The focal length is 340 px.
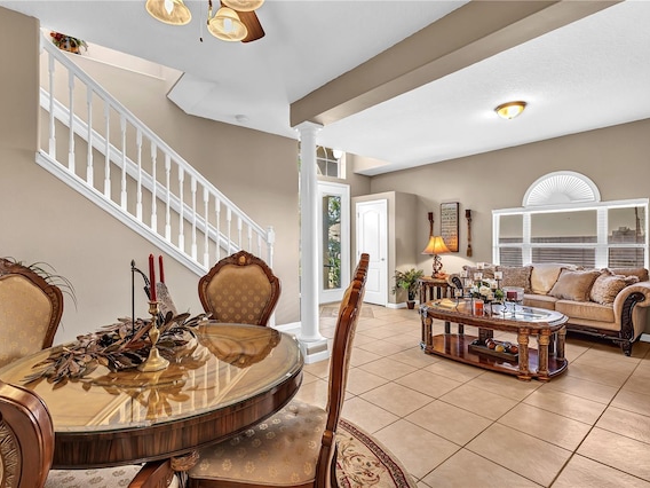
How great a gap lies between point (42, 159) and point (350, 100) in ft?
8.08

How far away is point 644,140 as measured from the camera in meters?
4.22

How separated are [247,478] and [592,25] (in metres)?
3.35

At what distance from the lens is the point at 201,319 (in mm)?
1717

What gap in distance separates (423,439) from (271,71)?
3108 mm

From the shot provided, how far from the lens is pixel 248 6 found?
5.52ft

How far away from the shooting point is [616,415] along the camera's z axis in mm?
2417

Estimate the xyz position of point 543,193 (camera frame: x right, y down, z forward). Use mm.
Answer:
(3252, -759, 5090)

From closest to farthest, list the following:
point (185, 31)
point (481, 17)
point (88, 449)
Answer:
point (88, 449)
point (481, 17)
point (185, 31)

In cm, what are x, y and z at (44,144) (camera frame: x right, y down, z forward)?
(-260, -92, 312)

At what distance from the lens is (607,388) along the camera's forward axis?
284 centimetres

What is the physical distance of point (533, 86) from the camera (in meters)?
3.27

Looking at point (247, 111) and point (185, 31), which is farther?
point (247, 111)

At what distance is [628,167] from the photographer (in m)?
4.35

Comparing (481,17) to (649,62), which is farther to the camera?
(649,62)

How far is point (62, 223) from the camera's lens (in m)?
2.65

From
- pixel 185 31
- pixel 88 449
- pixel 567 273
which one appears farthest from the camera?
pixel 567 273

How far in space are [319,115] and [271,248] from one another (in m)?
1.69

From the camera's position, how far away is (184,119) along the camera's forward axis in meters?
4.27

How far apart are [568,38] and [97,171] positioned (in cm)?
444

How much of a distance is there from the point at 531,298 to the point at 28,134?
5436mm

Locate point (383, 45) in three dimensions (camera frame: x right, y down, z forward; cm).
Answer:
(45, -152, 260)

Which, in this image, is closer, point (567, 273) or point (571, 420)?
point (571, 420)
